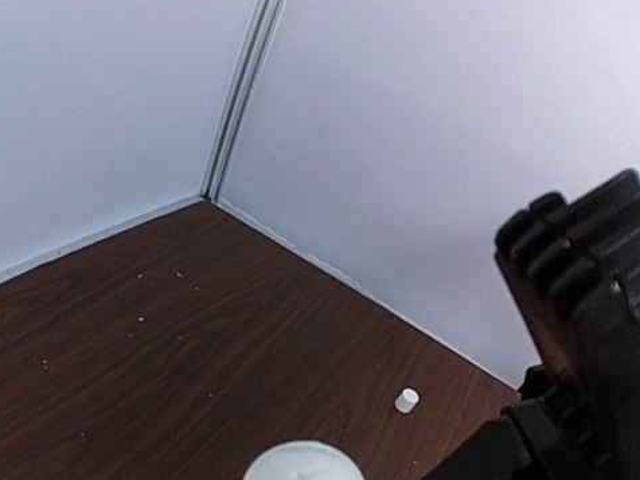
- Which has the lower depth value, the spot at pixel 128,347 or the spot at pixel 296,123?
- Should be the spot at pixel 128,347.
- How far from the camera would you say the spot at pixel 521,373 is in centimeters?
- Approximately 73.6 cm.
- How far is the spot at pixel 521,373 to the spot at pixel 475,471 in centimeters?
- It's about 73.1 cm.
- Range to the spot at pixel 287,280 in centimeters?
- Maybe 70.8 cm.
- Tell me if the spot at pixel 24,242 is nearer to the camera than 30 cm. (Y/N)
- N
